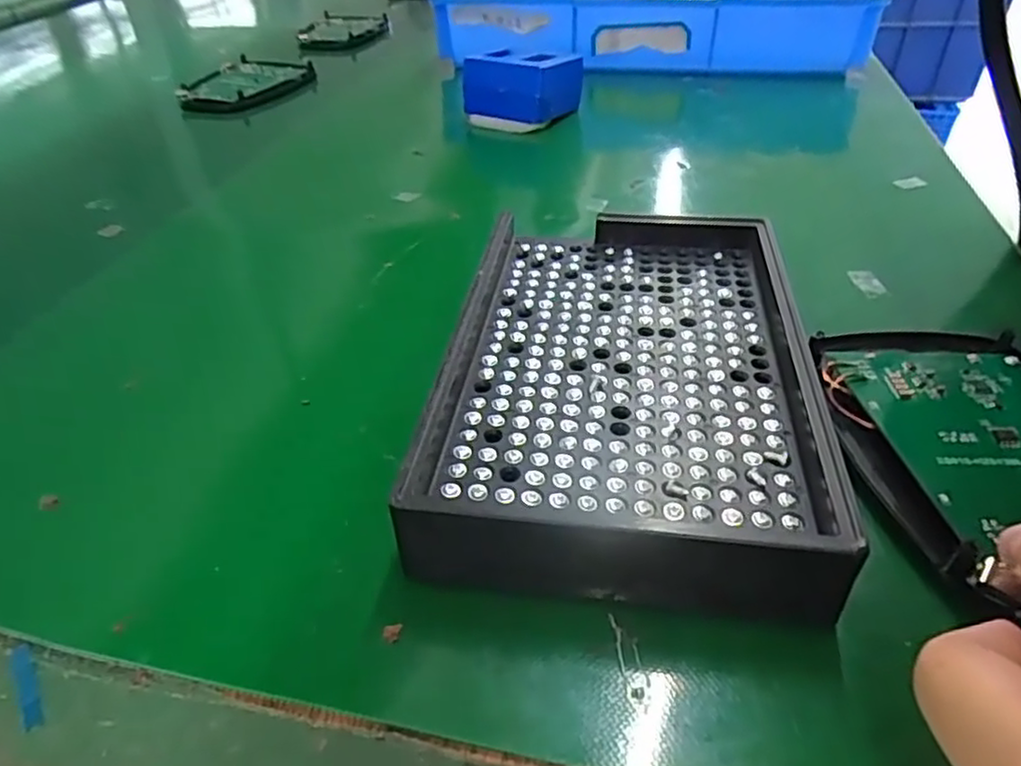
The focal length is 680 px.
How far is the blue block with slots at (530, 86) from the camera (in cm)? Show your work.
Edge pixels: (461, 87), (582, 87)
Actual span ≈ 6.7 cm
Span in pixels = 582 - 461 = 121 px
Distance from the camera = focal length × actual span / span in pixels = 680 × 6.7 / 121 = 37.7 cm
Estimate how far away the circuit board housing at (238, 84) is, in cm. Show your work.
Edge pixels: (182, 110), (309, 59)
Actual span ≈ 9.2 cm
Span in pixels = √((309 - 182)² + (110 - 59)²) = 137 px
Distance from the camera = focal length × actual span / span in pixels = 680 × 9.2 / 137 = 45.7 cm
